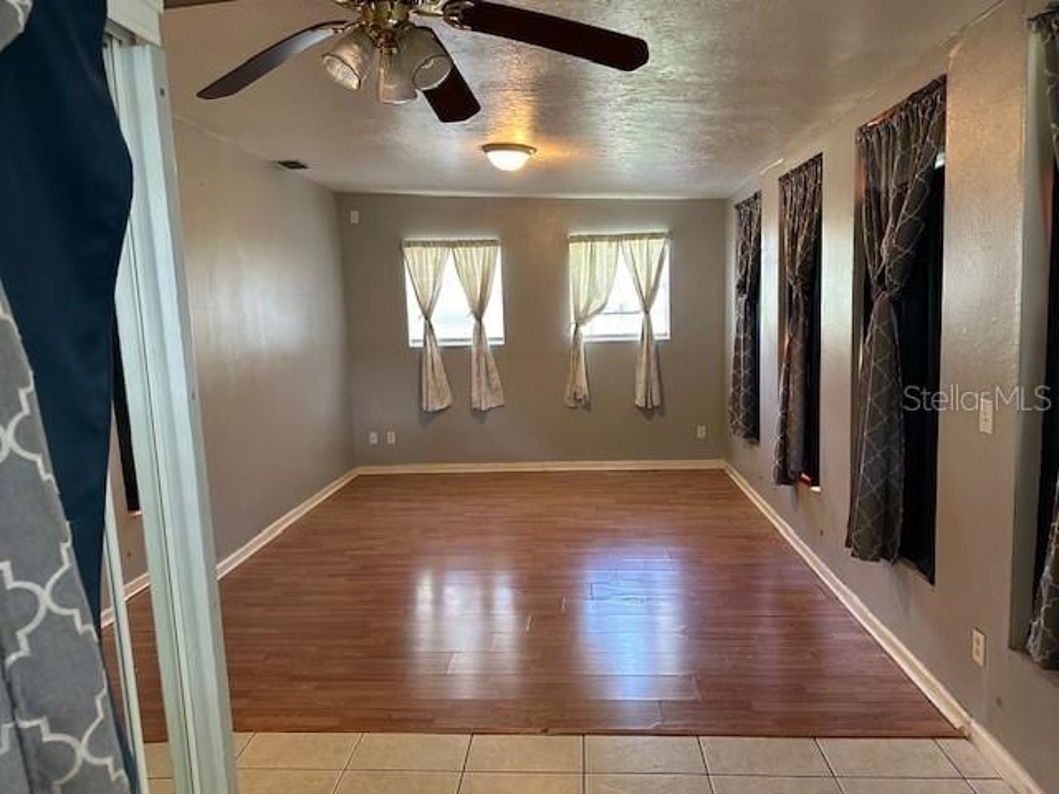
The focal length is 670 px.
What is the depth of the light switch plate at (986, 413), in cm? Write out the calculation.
Edges: (986, 397), (985, 433)
Physical size ≈ 11.6 cm
Size in the image = √((986 - 985)² + (433 - 397)²) = 36 px
Distance from the camera = focal length · physical size / size in the image = 670 · 11.6 / 36 = 215.9 cm
